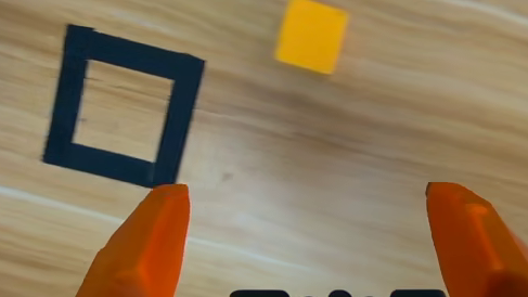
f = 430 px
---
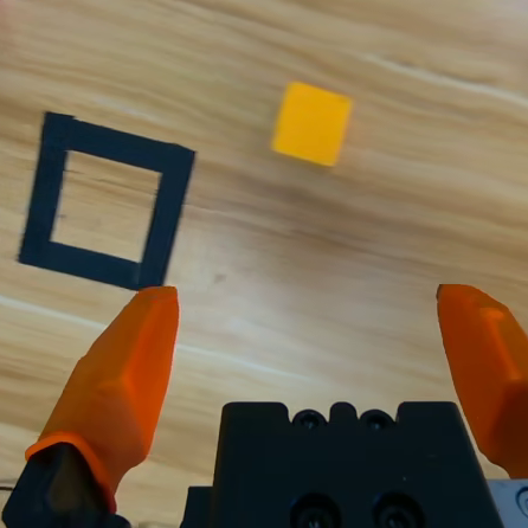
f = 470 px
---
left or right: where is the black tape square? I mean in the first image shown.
Left
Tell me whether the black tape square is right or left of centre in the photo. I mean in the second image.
Left
